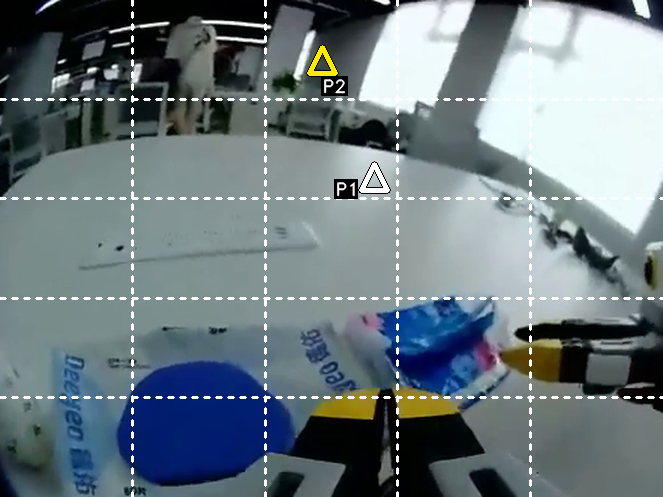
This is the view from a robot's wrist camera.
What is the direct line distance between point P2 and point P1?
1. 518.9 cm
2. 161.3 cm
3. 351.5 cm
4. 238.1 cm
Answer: 1
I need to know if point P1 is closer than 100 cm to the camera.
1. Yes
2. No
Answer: 1
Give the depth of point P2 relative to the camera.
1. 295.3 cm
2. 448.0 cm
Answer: 2
